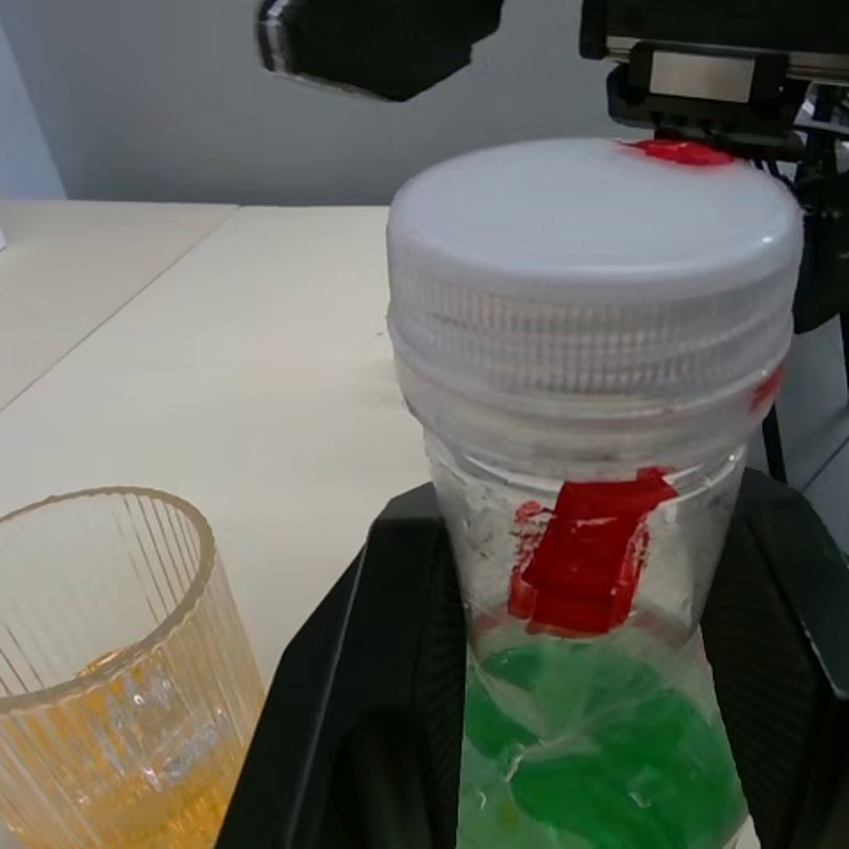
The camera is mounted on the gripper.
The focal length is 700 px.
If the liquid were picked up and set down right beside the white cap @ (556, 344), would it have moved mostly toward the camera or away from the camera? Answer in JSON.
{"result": "toward the camera"}

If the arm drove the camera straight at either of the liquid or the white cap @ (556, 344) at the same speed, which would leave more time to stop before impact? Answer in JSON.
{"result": "the liquid"}

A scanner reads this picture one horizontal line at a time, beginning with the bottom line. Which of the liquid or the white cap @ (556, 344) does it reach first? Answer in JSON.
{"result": "the liquid"}

